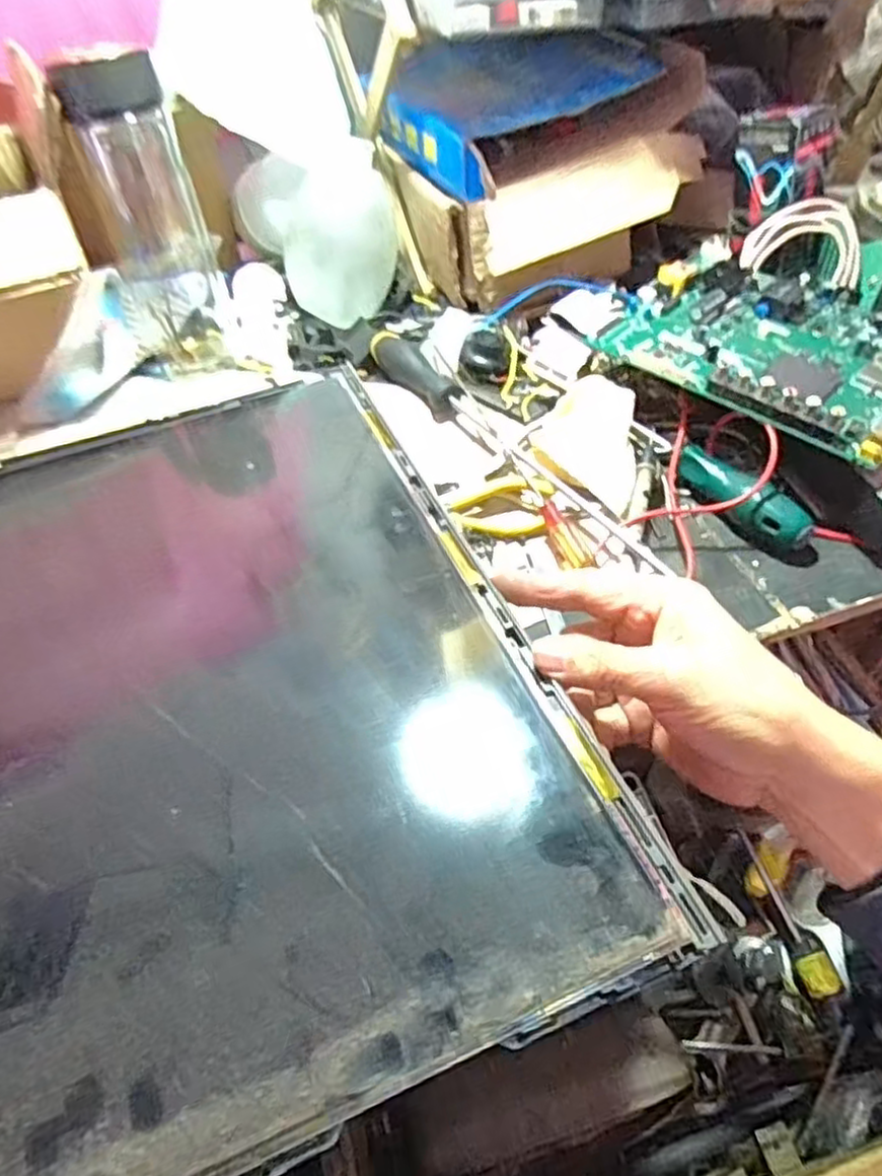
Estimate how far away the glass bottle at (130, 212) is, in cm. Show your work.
Edges: (93, 55), (198, 368)
True size ≈ 24.7 cm
Apparent size = √((198 − 93)² + (368 − 55)²) = 330 px
Focal length ≈ 730 px
Depth = focal length × true size / apparent size = 730 × 24.7 / 330 = 54.6 cm
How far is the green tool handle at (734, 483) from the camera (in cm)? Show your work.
Edges: (679, 466), (811, 535)
True size ≈ 9.3 cm
Apparent size = √((811 − 679)² + (535 − 466)²) = 149 px
Depth = focal length × true size / apparent size = 730 × 9.3 / 149 = 45.6 cm
